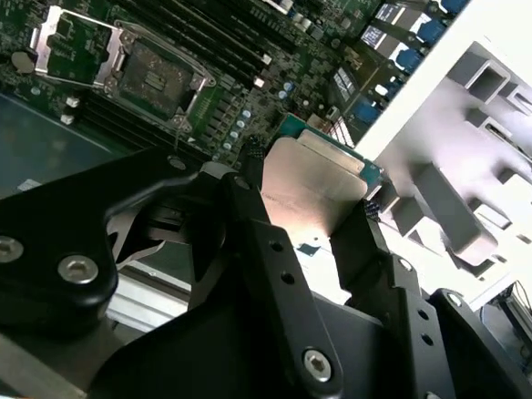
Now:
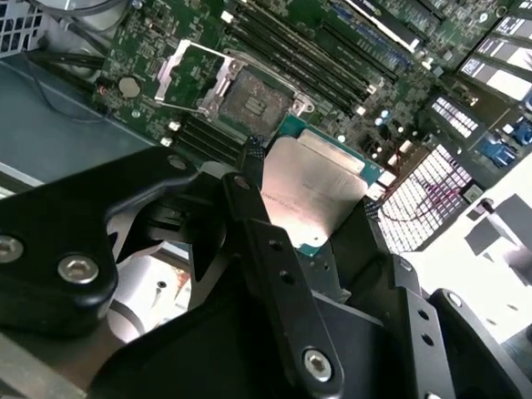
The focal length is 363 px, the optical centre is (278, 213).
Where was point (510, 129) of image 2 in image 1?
[384, 91]
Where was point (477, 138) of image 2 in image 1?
[352, 101]
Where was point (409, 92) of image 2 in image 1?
[312, 63]
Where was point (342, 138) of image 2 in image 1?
[246, 112]
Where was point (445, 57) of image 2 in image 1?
[343, 25]
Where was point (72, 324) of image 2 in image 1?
on the gripper
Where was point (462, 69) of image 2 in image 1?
[361, 38]
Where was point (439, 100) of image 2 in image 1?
[339, 70]
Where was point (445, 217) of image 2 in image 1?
hidden
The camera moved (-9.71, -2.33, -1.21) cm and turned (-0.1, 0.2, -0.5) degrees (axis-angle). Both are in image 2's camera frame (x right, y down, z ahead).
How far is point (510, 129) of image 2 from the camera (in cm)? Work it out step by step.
Match in image 1: (384, 91)
Lens distortion: small
Without the rotation = (384, 91) rotated by (0.1, -0.2, 0.5) degrees = (384, 91)
Disparity in x = 384 - 510 = -126 px
Pixels from centre = 384 - 278 = 106 px
Depth = (focal length * move right - pixels from centre * move ahead) / disparity = (363 * (-9.71) - 106 * (-1.21)) / (-126) = (-3524.73 - (-128.26)) / (-126) = -3396.47 / (-126) = 27.0 cm
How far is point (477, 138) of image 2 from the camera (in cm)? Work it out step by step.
Match in image 1: (352, 101)
Lens distortion: small
Without the rotation = (352, 101) rotated by (0.1, -0.2, 0.5) degrees = (352, 101)
Disparity in x = 352 - 477 = -125 px
Pixels from centre = 352 - 278 = 74 px
Depth = (focal length * move right - pixels from centre * move ahead) / disparity = (363 * (-9.71) - 74 * (-1.21)) / (-125) = (-3524.73 - (-89.54)) / (-125) = -3435.19 / (-125) = 27.5 cm
